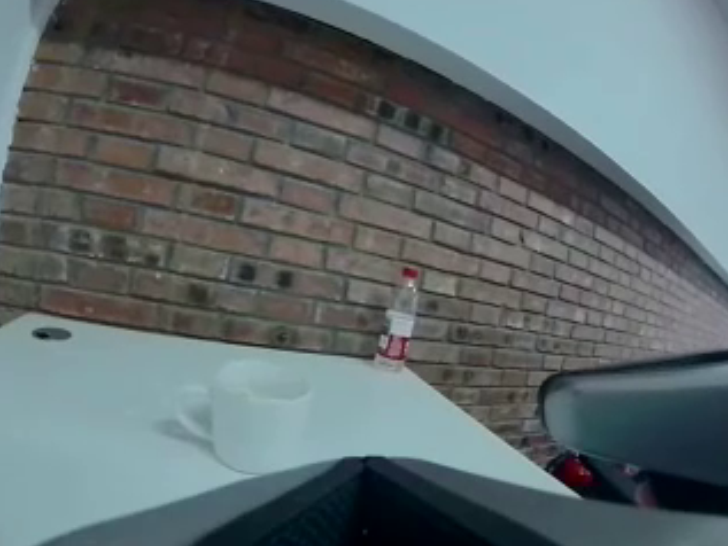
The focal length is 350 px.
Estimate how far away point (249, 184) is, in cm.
63.4
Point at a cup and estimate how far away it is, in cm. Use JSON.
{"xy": [260, 411], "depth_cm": 30.5}
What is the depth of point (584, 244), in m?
1.03
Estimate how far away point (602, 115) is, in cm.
77.5
